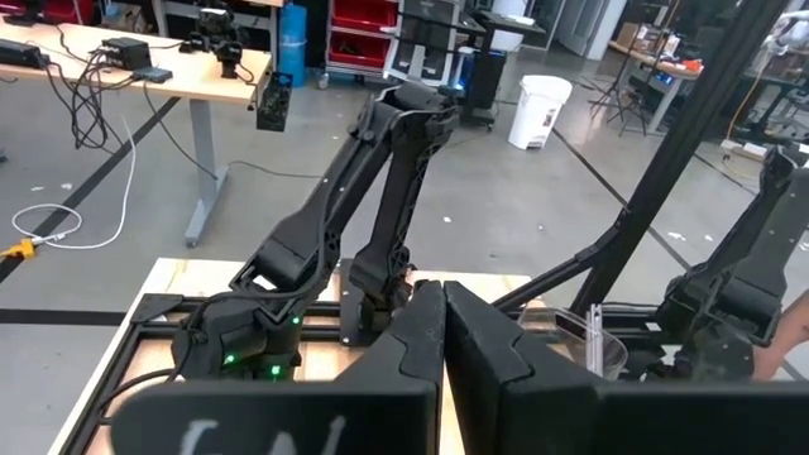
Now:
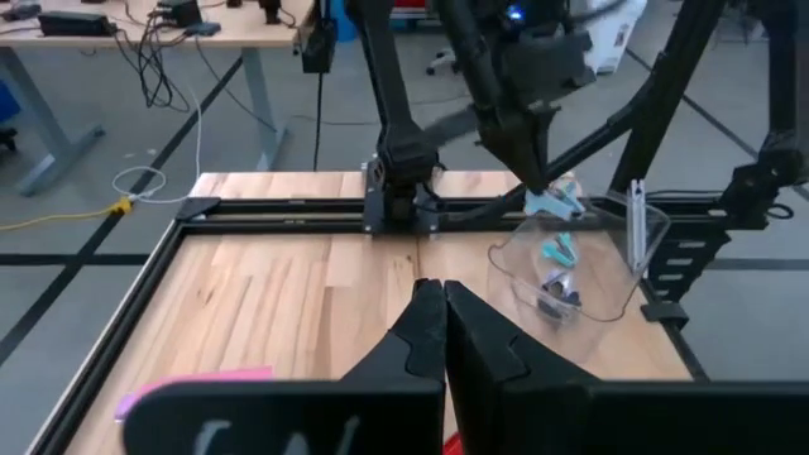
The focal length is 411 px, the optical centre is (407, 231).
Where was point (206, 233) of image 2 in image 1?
[167, 337]
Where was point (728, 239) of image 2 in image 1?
[664, 353]
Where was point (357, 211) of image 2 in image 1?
[332, 316]
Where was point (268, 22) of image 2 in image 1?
[225, 75]
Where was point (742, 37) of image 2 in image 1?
[641, 128]
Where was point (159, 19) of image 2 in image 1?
[103, 58]
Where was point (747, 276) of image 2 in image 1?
hidden
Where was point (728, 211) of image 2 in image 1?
[662, 327]
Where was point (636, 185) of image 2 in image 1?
[594, 308]
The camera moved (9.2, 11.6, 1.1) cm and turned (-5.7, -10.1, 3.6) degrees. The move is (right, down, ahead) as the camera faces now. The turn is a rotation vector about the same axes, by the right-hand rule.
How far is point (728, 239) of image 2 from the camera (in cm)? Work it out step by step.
In image 1: (664, 353)
Lens distortion: small
With the camera's turn undone = (664, 353) rotated by (5.7, 10.1, -3.6) degrees = (777, 303)
Disparity in y = 303 - 239 = 64 px
Pixels from centre = 303 - 231 = 72 px
Depth = (focal length * move down - pixels from centre * move ahead) / disparity = (411 * 11.6 - 72 * 1.1) / 64 = (4767.6 - 79.2) / 64 = 4688.4 / 64 = 73.3 cm
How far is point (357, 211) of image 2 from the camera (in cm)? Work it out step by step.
In image 1: (332, 316)
Lens distortion: small
With the camera's turn undone = (332, 316) rotated by (5.7, 10.1, -3.6) degrees = (410, 275)
Disparity in y = 275 - 211 = 64 px
Pixels from centre = 275 - 231 = 44 px
Depth = (focal length * move down - pixels from centre * move ahead) / disparity = (411 * 11.6 - 44 * 1.1) / 64 = (4767.6 - 48.4) / 64 = 4719.2 / 64 = 73.7 cm
